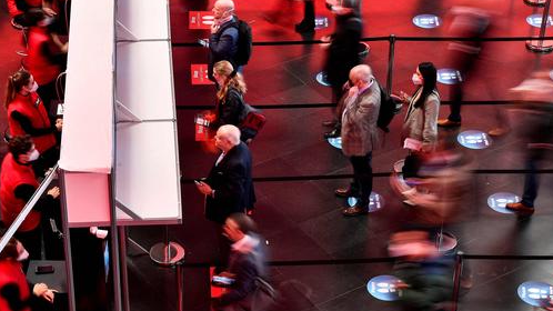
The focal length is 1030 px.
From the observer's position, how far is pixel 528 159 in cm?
1061

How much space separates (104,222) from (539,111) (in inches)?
205

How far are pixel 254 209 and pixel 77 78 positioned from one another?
408 cm

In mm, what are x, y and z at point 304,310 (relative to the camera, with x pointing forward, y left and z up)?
(9748, -268, -1470)

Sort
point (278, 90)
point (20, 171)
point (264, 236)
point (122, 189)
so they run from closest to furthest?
point (122, 189) < point (20, 171) < point (264, 236) < point (278, 90)

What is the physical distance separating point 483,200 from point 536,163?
873mm

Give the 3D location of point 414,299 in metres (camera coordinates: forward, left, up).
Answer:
(8.44, -1.13, -1.18)

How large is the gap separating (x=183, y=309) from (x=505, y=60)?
6042 millimetres

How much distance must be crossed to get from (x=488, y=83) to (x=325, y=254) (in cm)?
388

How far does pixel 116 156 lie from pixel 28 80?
8.28 feet

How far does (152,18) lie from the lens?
956 centimetres

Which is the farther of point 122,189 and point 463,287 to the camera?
point 463,287

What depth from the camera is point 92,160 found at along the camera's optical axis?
6506 mm

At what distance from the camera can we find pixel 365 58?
13.5 metres

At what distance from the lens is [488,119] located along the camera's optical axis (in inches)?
488

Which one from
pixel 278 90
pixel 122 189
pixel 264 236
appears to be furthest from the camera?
pixel 278 90

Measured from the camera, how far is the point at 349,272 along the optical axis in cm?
1018

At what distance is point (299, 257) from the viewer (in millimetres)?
10381

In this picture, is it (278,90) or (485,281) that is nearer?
(485,281)

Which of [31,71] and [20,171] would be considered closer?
[20,171]

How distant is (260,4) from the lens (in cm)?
1490

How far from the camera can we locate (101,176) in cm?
652

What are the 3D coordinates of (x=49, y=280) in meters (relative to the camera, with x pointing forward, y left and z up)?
(8.29, 1.84, -1.01)
